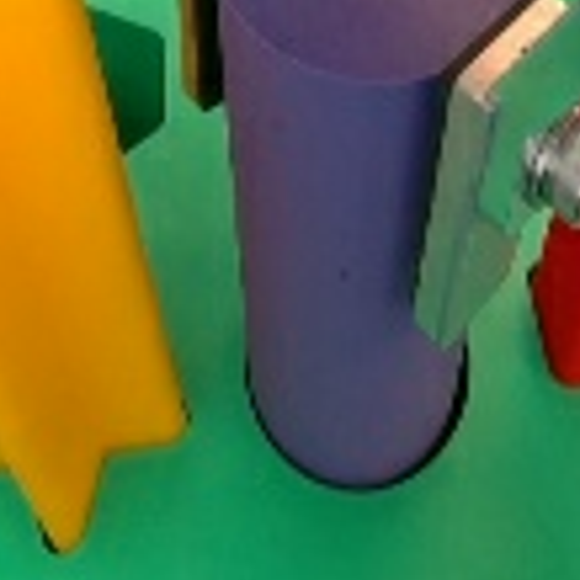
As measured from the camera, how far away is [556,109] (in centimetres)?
10.9

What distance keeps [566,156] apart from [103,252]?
0.076 m

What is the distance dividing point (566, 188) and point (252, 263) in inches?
2.59

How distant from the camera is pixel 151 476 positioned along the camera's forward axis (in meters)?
0.184

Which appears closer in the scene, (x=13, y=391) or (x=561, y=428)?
(x=13, y=391)

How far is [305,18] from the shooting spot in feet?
0.404

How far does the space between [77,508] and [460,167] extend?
10.1cm

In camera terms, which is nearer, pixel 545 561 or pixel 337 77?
pixel 337 77

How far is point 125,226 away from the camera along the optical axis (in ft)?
0.466

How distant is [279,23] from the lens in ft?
0.402

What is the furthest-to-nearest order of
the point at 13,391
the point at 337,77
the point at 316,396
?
the point at 316,396 > the point at 13,391 > the point at 337,77

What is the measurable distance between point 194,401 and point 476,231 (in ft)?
0.287

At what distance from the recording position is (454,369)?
0.180 meters

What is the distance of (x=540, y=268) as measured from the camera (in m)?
0.195

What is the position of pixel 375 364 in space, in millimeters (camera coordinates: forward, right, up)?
(160, 16, -11)

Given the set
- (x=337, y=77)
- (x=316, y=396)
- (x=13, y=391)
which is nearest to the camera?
(x=337, y=77)

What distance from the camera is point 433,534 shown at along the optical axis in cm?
17.6

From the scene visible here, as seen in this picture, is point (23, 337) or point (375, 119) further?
point (23, 337)

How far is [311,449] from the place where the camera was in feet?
0.590

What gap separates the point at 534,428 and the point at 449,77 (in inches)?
3.40

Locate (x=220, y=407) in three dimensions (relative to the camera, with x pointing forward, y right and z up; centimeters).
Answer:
(19.1, -1.6, -2.0)

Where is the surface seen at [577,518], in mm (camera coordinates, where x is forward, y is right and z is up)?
(176, 61, -37)

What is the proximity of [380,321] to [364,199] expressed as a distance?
2.6 centimetres
